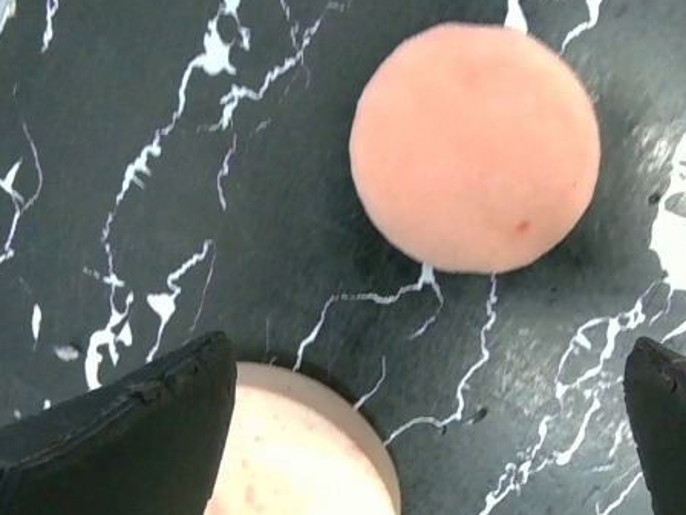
Prompt: need distance the paler disc at [299, 501] to the surface at [397, 66]
Reply in plain English.
Response: 4.7 inches or so.

Prompt: need distance the surface at [256, 88] to the surface at [495, 186]
Reply in plain English.
Response: 2.6 inches or so.

Prompt: need distance the surface at [480, 475] to the surface at [261, 408]
Reply in plain English.
Response: 2.6 inches or so.

Prompt: need distance the surface at [469, 98] to the surface at [285, 370]
Reply in plain English.
Response: 3.6 inches or so.

Prompt: What's the depth to the surface at [495, 186]? Reply in plain English.
Response: Roughly 5.9 inches.

